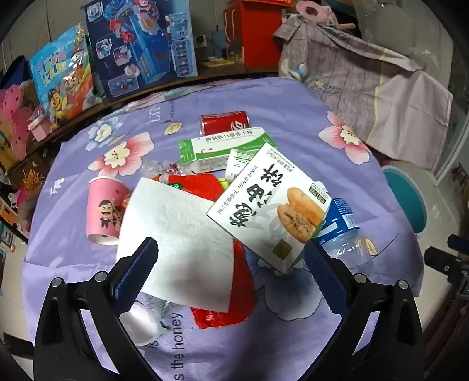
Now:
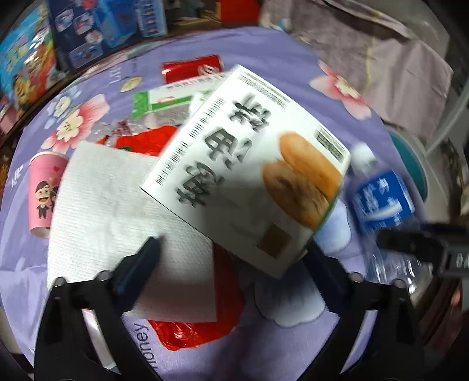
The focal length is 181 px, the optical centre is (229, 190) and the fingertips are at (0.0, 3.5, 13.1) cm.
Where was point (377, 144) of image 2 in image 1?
[371, 185]
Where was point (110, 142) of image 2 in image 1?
[162, 179]
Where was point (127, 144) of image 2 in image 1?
[177, 182]
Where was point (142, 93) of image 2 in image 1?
[185, 140]
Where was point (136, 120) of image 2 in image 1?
[184, 164]
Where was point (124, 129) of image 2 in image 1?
[175, 171]
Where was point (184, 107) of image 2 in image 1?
[221, 159]
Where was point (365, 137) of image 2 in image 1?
[361, 180]
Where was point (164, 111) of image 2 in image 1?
[205, 160]
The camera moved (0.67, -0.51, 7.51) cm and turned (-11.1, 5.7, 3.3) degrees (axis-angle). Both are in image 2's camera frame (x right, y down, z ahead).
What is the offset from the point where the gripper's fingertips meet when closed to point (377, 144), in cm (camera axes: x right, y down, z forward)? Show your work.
Same point in image 1: (371, 185)
Lens distortion: too large to triangulate
Depth ≈ 20.4 cm
Right of the camera ≈ 23.1 cm
Down from the camera ≈ -7.2 cm
Offset = (right, down, depth) − fingertips = (23.1, -7.2, 20.4) − (0.0, 3.5, 13.1) = (23.1, -10.7, 7.3) cm
Would the fingertips close on that exact spot? no
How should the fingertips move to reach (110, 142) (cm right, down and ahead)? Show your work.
Same point in image 1: (162, 179)
Lens distortion: too large to triangulate
Depth ≈ 15.6 cm
Right of the camera ≈ -12.5 cm
Down from the camera ≈ -5.0 cm
Offset = (right, down, depth) − fingertips = (-12.5, -5.0, 15.6) − (0.0, 3.5, 13.1) = (-12.5, -8.5, 2.5) cm
Would the fingertips close on that exact spot? no
